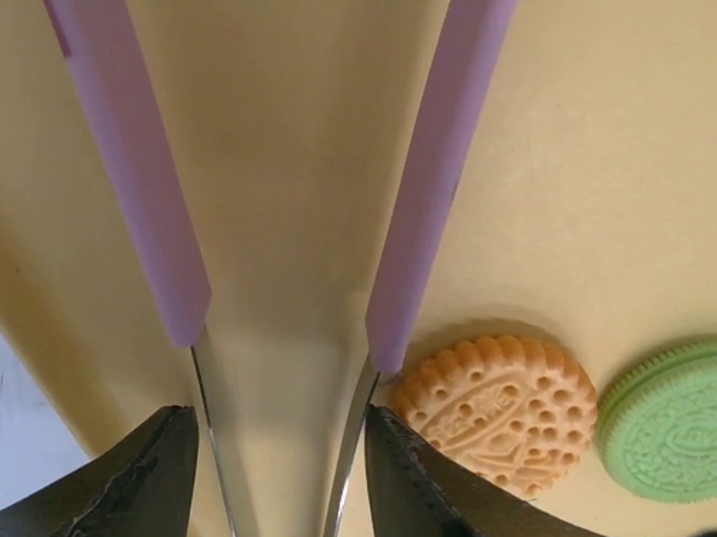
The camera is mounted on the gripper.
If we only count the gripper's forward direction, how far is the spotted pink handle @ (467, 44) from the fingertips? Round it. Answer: Something like 2 cm.
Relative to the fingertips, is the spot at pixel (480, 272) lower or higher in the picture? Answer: The spot at pixel (480, 272) is higher in the picture.
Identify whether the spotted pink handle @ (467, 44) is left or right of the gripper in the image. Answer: That's right.
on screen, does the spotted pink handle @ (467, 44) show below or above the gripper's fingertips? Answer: The spotted pink handle @ (467, 44) appears above the gripper's fingertips in the camera image.
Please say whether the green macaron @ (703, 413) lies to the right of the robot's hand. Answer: yes
